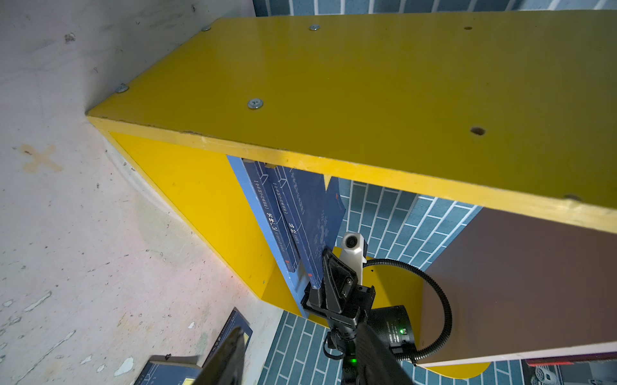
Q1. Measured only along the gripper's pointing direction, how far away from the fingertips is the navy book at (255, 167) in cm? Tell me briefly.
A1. 7.7 cm ahead.

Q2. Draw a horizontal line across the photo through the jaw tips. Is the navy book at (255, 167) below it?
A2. No.

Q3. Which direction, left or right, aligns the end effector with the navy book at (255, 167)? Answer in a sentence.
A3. The answer is left.

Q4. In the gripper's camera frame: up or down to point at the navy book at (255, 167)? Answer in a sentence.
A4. The answer is up.

